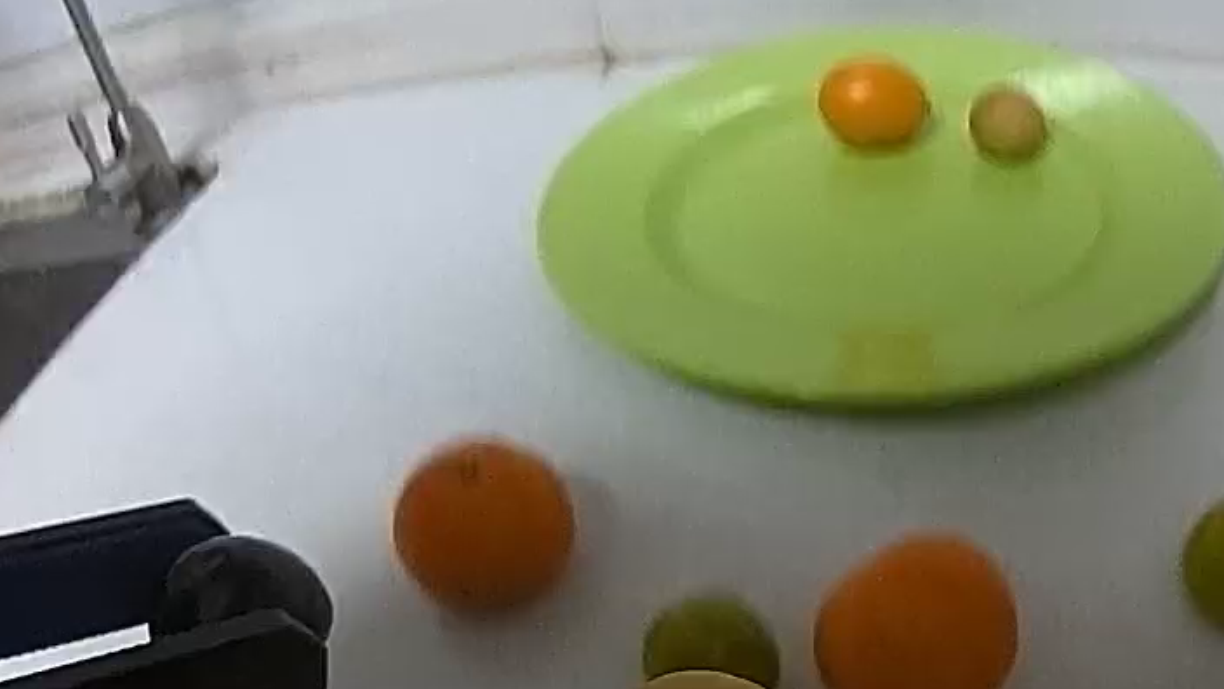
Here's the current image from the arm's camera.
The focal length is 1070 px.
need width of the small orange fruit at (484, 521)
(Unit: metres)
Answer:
Around 0.04 m across.
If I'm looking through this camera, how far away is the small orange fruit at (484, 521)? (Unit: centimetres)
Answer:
The depth is 23 cm.
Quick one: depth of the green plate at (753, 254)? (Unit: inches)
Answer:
Depth: 13 in.
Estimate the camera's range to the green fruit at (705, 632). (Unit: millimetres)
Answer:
206 mm, roughly.
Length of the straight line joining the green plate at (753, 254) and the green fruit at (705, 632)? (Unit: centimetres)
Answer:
They're about 16 cm apart.
